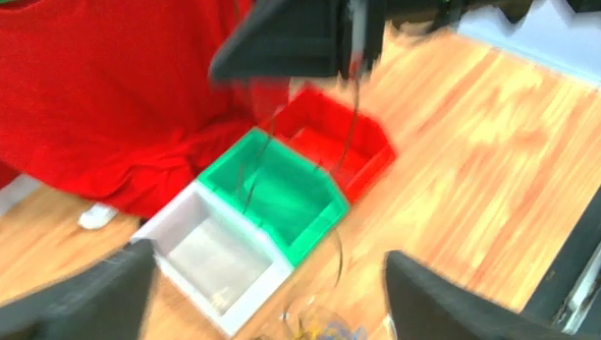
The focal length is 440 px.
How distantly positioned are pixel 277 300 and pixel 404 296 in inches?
19.05

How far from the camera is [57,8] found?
1.484ft

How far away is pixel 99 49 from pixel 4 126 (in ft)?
0.60

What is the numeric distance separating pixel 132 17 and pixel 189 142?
236 mm

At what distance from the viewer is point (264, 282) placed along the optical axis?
0.56 m

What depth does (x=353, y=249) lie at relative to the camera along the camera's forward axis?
62.1cm

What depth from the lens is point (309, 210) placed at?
26.06 inches

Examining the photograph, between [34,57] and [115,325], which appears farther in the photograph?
[34,57]

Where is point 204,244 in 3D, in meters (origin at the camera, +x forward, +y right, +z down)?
(0.637, -0.143, 0.111)

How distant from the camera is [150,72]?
1.827ft

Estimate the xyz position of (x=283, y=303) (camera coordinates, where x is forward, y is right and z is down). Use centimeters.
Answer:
(57.9, -2.3, 18.0)

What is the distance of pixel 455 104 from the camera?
0.77 meters

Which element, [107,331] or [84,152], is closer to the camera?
[107,331]

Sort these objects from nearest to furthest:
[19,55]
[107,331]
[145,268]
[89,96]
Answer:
[107,331], [145,268], [19,55], [89,96]

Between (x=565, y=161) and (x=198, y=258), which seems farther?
(x=565, y=161)

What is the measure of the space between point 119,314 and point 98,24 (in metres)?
0.45

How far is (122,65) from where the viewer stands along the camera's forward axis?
53.6cm

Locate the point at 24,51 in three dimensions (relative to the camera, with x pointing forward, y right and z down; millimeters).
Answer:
(490, -317, -136)

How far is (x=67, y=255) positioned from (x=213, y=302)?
0.25 meters

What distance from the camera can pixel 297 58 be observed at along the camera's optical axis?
27.7 centimetres

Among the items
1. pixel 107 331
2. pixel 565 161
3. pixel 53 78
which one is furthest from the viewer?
pixel 565 161

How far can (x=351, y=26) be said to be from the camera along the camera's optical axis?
0.25 meters

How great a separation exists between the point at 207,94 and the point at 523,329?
59.1cm
